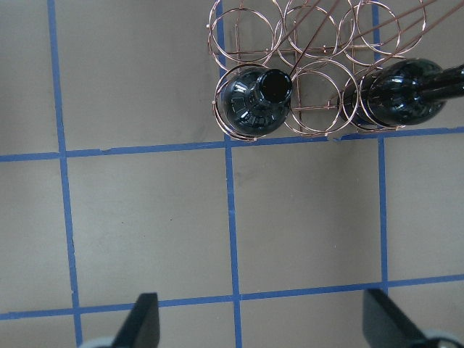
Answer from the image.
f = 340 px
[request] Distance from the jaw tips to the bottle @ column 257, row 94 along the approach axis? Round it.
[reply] 11 centimeters
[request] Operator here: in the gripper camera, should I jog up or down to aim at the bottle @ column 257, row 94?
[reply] up
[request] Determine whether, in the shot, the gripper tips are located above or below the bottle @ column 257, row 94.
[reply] below
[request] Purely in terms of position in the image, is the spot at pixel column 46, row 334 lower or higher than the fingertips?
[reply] lower
